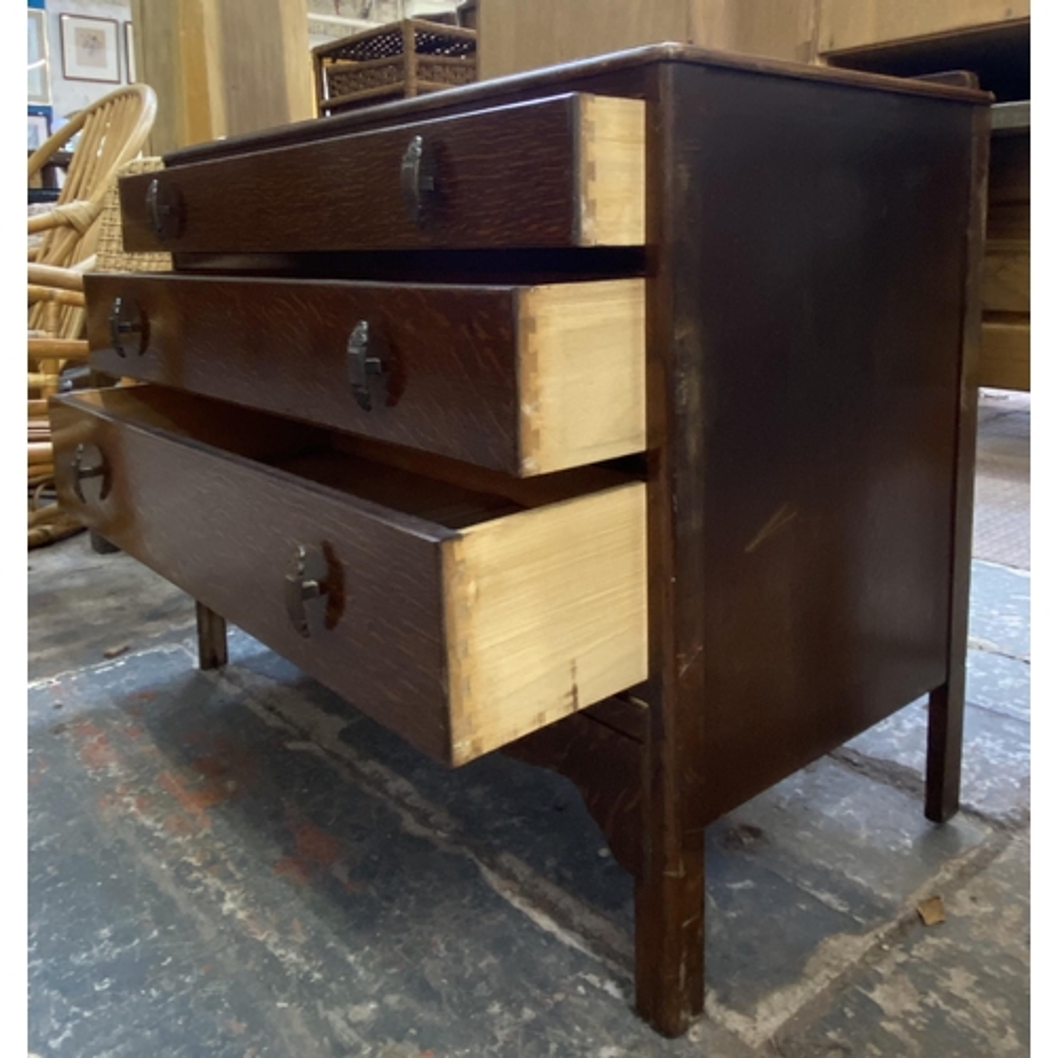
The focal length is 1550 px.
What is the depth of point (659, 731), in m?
1.466
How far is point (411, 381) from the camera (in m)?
1.440
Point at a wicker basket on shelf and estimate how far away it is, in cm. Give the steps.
Position in the image: (392, 64)
Edges: (316, 81), (477, 47)
Size in the image = √((477 − 316)² + (81 − 47)²) = 165 px
Real size ≈ 44.2 cm
Depth = focal length × real size / size in the image = 1550 × 44.2 / 165 = 415.2 cm
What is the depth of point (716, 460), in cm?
144.3
